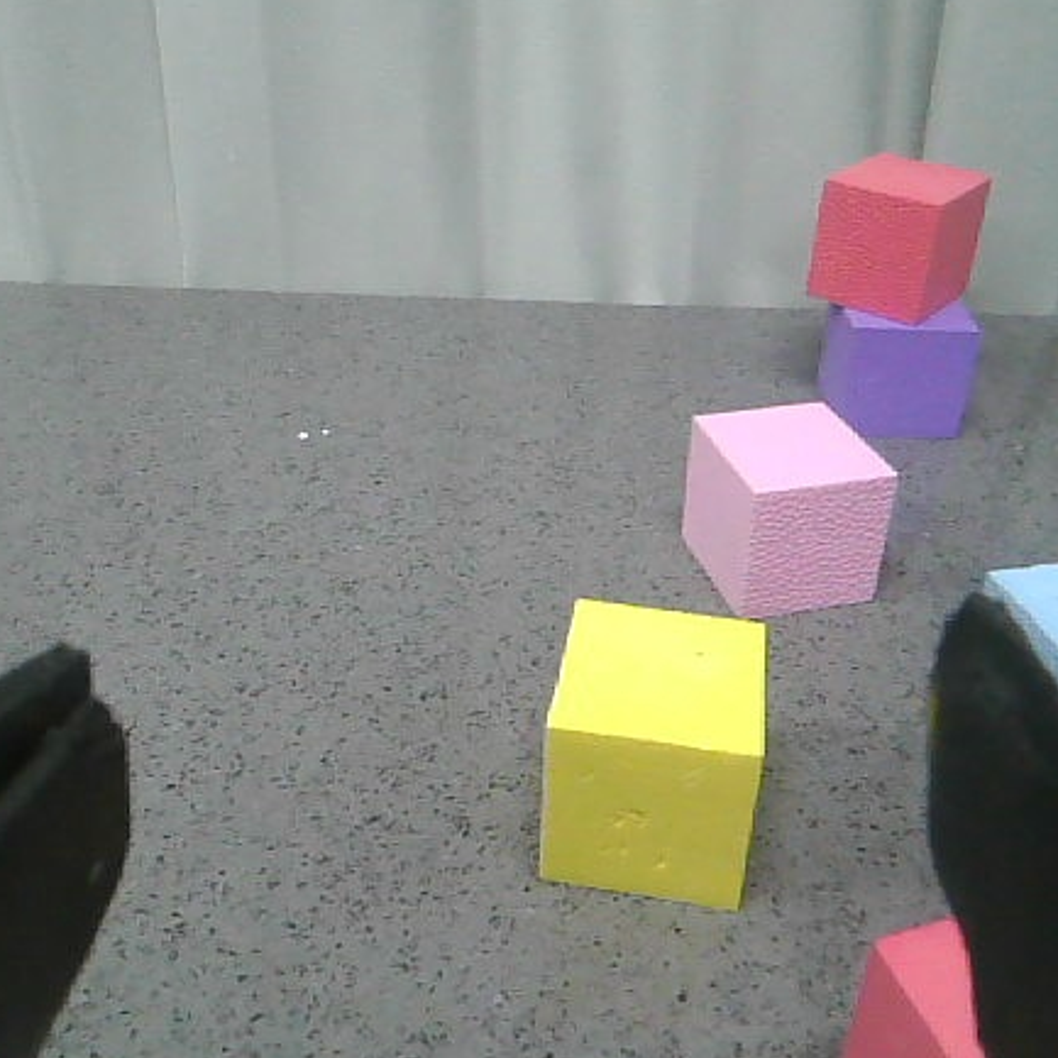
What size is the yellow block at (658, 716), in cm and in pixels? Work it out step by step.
Real span ≈ 8.2 cm
Opposite edges: (635, 891), (672, 612)
Span in the image = √((672 - 635)² + (891 - 612)²) = 281 px
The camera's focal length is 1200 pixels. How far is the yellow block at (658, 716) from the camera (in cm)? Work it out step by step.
Distance from the camera = focal length × real span / span in the image = 1200 × 8.2 / 281 = 35.0 cm
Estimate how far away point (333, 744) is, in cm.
40.7
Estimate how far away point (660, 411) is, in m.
0.621
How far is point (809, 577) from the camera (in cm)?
47.0
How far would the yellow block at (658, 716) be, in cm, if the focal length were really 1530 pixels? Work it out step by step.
Distance from the camera = focal length × real span / span in the image = 1530 × 8.2 / 281 = 44.6 cm
